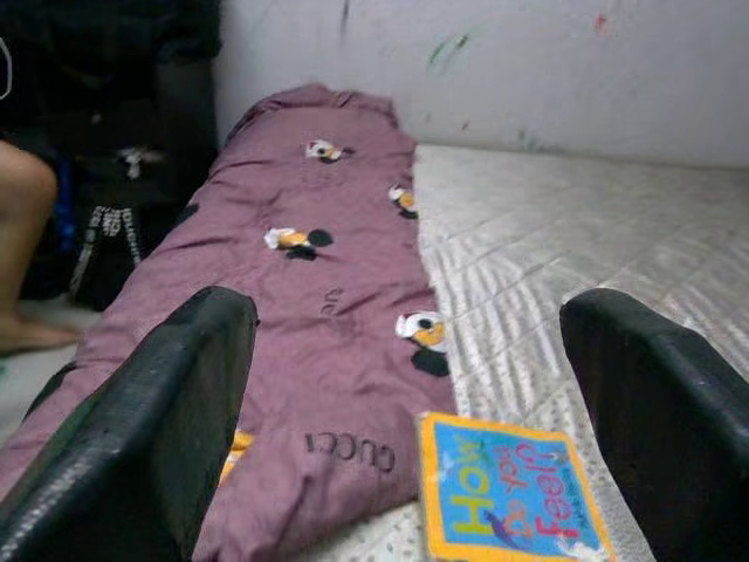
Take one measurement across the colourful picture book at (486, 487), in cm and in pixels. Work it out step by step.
Real size ≈ 16.6 cm
Edges: (421, 487), (590, 487)
Size in the image = 590 - 421 = 169 px
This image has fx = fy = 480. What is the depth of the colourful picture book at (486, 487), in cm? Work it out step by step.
Depth = focal length · real size / size in the image = 480 · 16.6 / 169 = 47.1 cm
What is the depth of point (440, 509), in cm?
41.4
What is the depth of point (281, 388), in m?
0.520
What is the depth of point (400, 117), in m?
1.442
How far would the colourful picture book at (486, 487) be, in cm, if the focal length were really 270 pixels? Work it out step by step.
Depth = focal length · real size / size in the image = 270 · 16.6 / 169 = 26.5 cm
